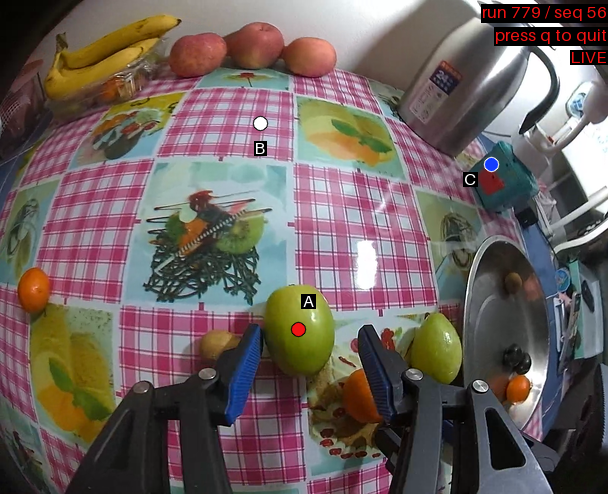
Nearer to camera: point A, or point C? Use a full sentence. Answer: Comparing how far point A and point C are from the camera, the nearer is point A.
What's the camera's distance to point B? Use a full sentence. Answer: From the viewpoint of this photo, point B is 7.5 inches away.
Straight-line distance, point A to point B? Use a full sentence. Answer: In the real scene, point A and point B are separated by 7.5 inches, point to point.
